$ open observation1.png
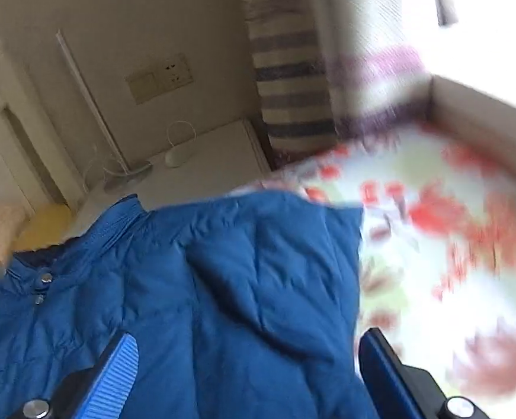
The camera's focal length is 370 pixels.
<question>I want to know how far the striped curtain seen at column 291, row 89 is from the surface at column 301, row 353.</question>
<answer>627 millimeters.</answer>
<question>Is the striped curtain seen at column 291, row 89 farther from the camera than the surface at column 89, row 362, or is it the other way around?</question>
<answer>The striped curtain seen at column 291, row 89.</answer>
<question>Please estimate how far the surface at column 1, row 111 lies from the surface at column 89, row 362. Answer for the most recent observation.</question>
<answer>1041 millimeters.</answer>
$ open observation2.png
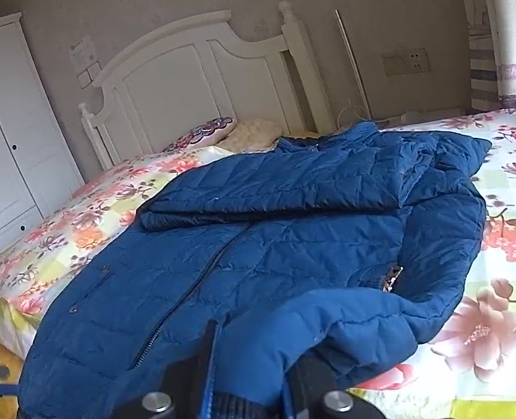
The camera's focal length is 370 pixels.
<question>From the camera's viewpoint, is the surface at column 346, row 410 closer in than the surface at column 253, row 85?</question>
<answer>Yep.</answer>
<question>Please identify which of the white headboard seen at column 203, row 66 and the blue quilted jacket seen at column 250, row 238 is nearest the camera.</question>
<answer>The blue quilted jacket.</answer>
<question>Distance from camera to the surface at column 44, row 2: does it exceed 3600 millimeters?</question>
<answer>Nope.</answer>
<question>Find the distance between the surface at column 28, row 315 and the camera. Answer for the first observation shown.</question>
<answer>270 millimeters.</answer>
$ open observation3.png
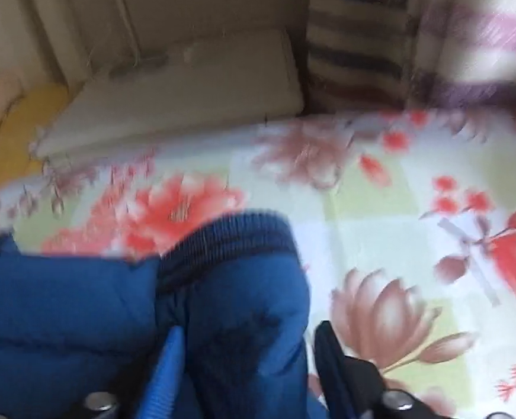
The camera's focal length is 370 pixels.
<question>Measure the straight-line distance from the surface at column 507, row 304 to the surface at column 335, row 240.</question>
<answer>104 millimeters.</answer>
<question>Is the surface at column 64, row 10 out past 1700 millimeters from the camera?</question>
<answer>Nope.</answer>
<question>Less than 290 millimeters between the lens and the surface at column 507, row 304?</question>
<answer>Yep.</answer>
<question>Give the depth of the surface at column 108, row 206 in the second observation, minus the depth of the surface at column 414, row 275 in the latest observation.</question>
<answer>590 millimeters.</answer>
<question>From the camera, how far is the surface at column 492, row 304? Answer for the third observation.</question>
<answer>158 millimeters.</answer>
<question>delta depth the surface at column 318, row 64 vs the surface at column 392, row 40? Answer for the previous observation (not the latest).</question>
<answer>190 millimeters.</answer>
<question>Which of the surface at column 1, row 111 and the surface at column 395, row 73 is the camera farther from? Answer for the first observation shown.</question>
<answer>The surface at column 1, row 111.</answer>
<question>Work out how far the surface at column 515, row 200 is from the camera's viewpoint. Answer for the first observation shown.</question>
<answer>237 millimeters.</answer>
